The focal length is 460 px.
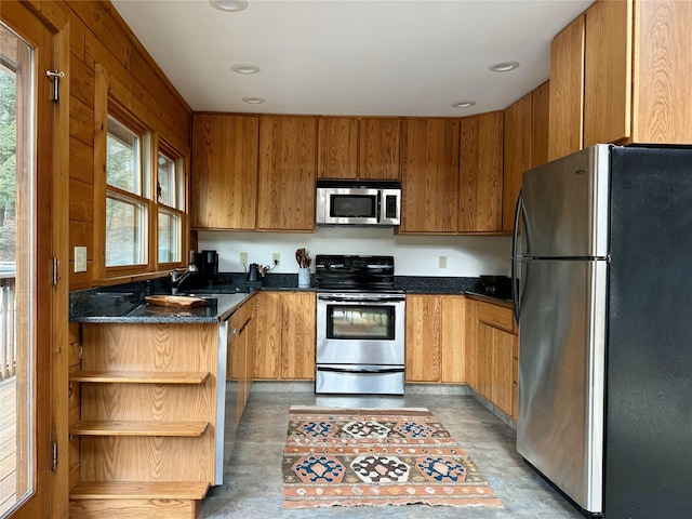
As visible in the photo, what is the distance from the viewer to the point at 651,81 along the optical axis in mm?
1885

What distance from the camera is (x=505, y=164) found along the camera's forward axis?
3688 millimetres

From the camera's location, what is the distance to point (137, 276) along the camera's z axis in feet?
8.72

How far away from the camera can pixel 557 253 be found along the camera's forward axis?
2.08 meters

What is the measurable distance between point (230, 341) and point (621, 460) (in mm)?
1785

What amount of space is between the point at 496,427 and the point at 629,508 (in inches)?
49.5

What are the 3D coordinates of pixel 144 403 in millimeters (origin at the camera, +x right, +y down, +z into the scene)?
(-885, 634, 2025)

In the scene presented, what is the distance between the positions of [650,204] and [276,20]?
1.91 m

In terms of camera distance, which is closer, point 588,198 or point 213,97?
point 588,198

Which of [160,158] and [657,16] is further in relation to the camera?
[160,158]

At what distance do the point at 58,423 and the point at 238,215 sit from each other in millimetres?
2368

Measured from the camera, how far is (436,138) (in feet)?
13.0

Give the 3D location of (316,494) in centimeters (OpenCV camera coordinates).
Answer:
(-14, 112, 220)

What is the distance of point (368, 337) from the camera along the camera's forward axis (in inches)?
150

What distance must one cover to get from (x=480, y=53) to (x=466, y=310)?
6.57 feet

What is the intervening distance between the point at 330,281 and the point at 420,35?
232 centimetres

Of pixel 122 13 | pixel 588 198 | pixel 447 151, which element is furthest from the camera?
pixel 447 151

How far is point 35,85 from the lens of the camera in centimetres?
167

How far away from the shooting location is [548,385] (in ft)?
7.07

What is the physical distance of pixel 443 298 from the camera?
12.6 feet

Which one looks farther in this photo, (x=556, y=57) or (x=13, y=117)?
(x=556, y=57)

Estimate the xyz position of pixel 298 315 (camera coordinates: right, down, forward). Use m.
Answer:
(-0.39, 0.46, 3.84)

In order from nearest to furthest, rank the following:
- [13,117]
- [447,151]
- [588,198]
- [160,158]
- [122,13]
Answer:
1. [13,117]
2. [588,198]
3. [122,13]
4. [160,158]
5. [447,151]
